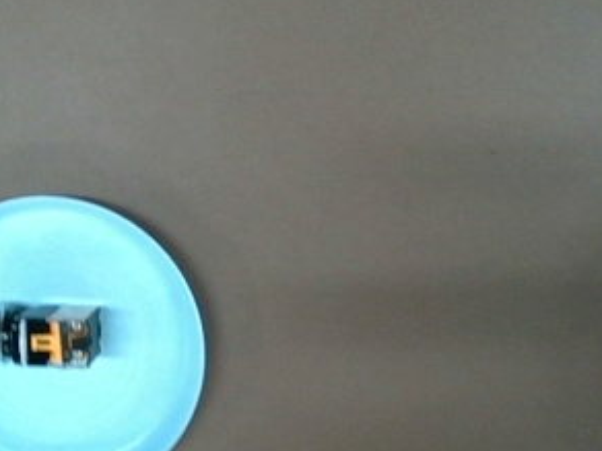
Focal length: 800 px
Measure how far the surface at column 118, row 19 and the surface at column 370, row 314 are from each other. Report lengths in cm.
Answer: ~22.9cm
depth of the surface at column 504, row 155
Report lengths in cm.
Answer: ~47.7cm
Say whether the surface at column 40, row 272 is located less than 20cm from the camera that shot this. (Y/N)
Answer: N
